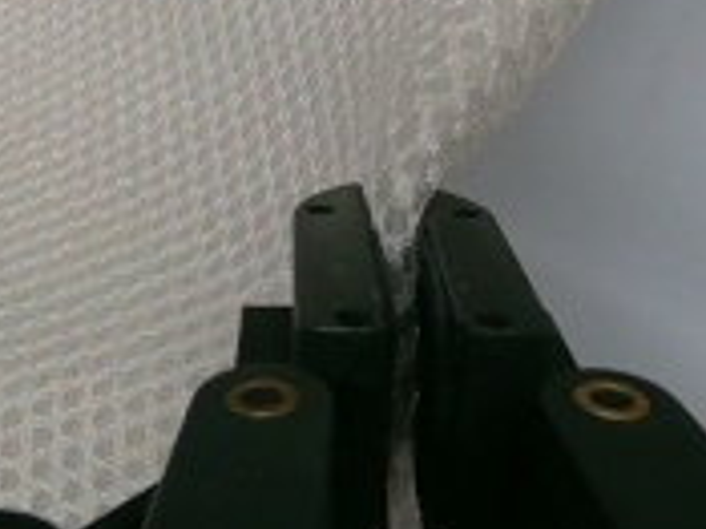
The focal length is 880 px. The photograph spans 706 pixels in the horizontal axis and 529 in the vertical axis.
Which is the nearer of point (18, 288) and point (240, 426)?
point (240, 426)

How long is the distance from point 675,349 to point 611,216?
0.024 meters

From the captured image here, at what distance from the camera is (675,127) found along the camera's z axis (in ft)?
0.493

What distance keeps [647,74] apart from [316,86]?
0.058 metres

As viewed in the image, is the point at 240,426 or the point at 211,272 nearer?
the point at 240,426

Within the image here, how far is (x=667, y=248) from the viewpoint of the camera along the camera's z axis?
142 mm

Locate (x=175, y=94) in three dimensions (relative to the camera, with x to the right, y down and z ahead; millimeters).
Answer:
(-33, -32, 162)

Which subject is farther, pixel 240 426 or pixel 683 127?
pixel 683 127

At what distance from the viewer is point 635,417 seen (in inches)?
2.75

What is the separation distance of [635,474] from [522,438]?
15mm

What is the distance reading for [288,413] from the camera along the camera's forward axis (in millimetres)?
71

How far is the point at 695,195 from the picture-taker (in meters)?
0.145

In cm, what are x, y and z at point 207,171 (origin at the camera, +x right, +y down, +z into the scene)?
(-2.5, -1.6, 15.1)

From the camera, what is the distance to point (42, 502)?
110 millimetres

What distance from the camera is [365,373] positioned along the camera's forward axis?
0.079 metres

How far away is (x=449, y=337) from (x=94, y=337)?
0.072 meters

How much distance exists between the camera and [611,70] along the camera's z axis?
155mm

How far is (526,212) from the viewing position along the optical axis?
14.5 cm

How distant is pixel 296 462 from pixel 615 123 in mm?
106

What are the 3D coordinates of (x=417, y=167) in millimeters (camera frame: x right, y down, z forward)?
(8, -12, 110)

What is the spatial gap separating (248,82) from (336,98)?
2.0cm
